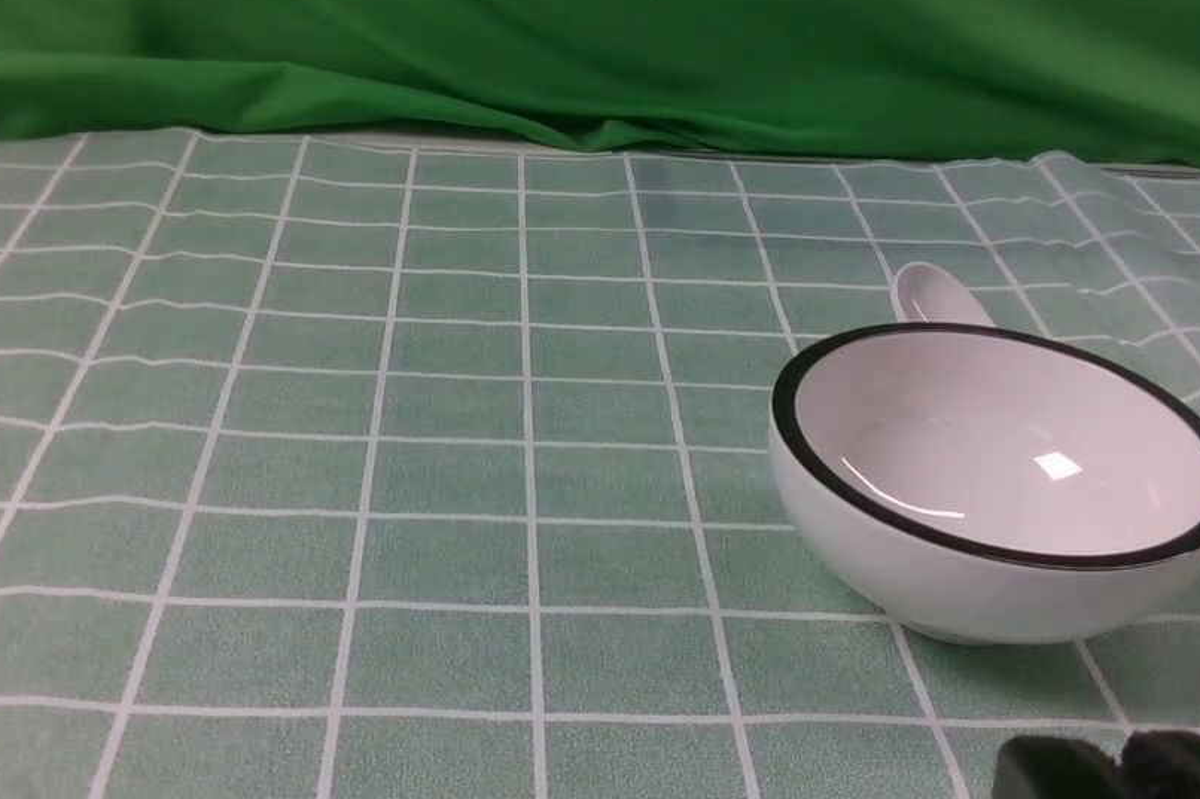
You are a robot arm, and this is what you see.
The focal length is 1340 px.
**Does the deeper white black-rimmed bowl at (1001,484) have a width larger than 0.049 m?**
yes

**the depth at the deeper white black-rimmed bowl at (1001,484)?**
The deeper white black-rimmed bowl at (1001,484) appears at a camera distance of 14.6 in.

